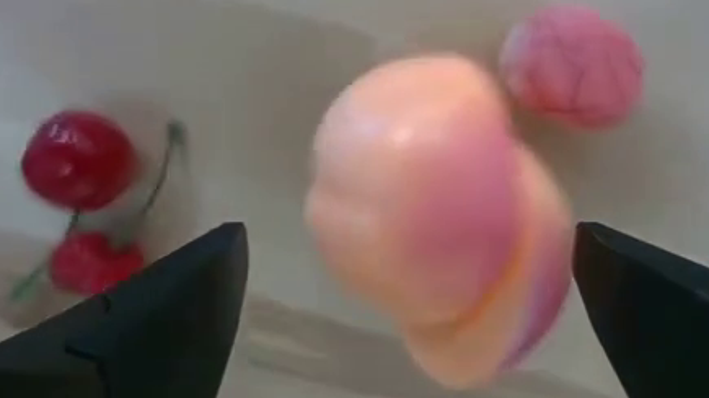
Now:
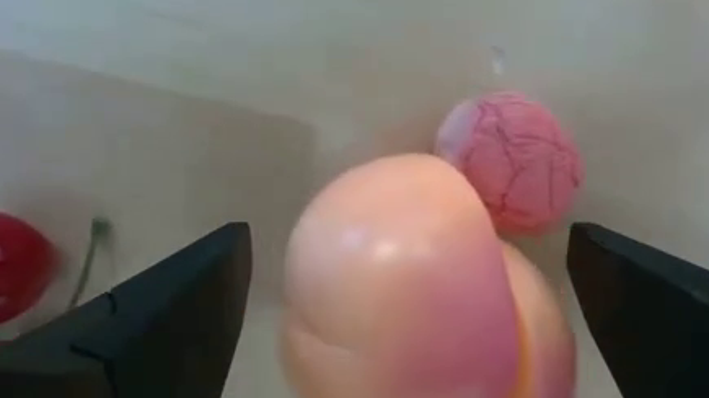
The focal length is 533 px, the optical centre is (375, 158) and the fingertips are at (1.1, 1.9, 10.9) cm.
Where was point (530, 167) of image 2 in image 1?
[591, 70]
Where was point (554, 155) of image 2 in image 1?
[613, 59]
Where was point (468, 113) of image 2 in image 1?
[529, 24]
